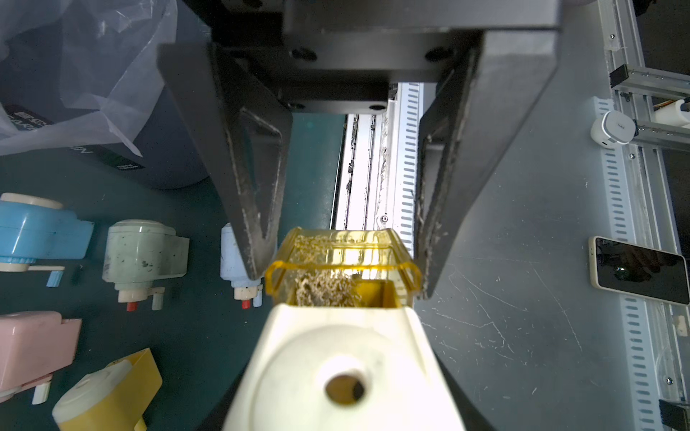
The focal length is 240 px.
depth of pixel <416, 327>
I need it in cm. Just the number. 6.7
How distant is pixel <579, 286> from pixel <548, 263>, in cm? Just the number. 5.7
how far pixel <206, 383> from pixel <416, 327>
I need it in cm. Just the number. 36.2
